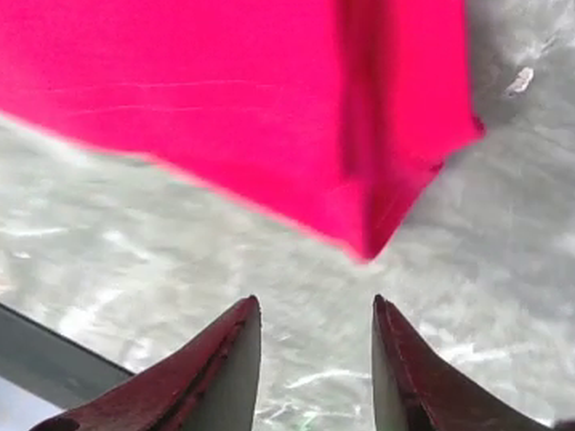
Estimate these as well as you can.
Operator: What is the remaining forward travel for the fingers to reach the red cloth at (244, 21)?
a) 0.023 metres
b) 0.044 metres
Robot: b) 0.044 metres
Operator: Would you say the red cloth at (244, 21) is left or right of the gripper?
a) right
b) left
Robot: b) left
